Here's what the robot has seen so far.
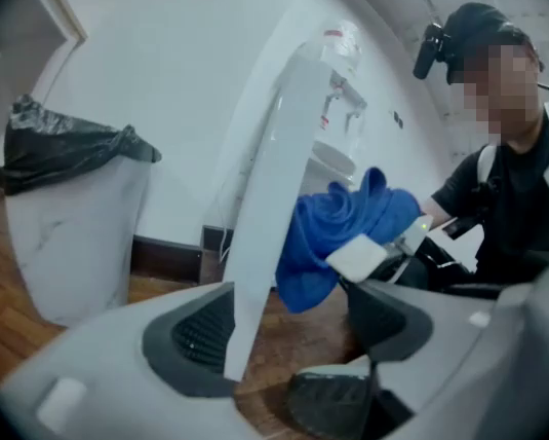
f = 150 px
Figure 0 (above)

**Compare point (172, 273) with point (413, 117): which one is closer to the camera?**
point (172, 273)

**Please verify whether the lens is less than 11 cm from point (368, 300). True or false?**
true

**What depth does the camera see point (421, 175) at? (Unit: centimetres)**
147.1 cm

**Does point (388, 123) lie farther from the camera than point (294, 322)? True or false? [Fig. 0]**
true

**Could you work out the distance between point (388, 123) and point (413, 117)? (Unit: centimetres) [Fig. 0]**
76.8 cm

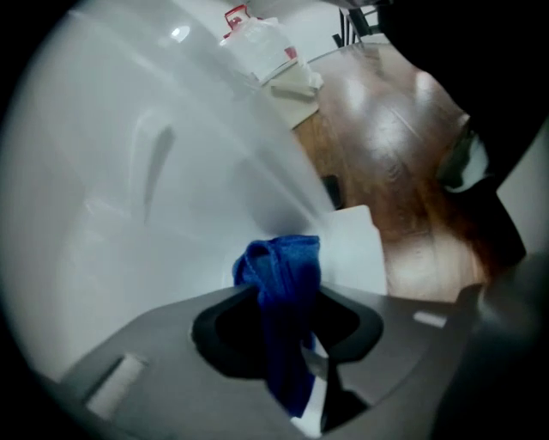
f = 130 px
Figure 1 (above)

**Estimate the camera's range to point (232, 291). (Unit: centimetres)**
8.4 cm

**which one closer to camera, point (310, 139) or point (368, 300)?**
point (368, 300)

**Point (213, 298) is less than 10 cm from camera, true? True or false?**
true

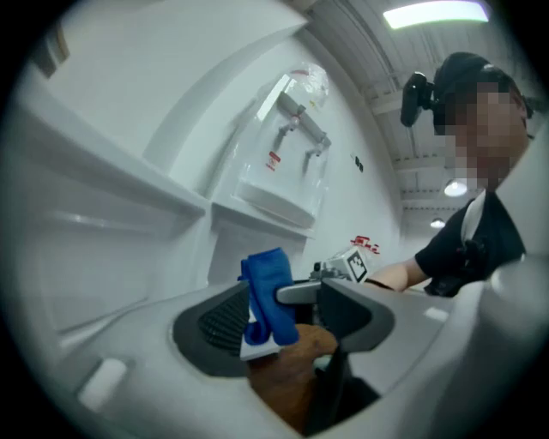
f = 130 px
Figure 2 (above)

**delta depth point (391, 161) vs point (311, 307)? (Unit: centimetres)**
203.1 cm

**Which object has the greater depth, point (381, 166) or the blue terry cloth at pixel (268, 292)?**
point (381, 166)

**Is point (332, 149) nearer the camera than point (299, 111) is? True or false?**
false

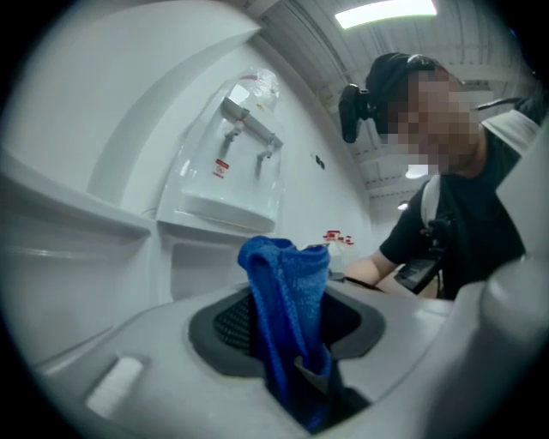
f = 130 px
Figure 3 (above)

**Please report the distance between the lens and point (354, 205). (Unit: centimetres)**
220.9 cm

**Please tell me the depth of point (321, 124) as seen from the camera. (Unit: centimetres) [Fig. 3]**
163.4 cm

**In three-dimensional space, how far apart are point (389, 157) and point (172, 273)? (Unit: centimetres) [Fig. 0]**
157.8 cm

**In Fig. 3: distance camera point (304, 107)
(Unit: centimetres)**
135.8 cm

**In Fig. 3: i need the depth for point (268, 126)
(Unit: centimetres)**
36.6 cm

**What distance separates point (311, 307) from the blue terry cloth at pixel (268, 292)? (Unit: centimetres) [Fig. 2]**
10.0 cm

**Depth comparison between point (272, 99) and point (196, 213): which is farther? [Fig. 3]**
point (272, 99)

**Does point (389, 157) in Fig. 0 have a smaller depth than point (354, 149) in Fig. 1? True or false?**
false

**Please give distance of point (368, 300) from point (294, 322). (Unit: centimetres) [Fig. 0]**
35.6 cm

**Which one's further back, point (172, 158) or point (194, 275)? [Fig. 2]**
point (172, 158)

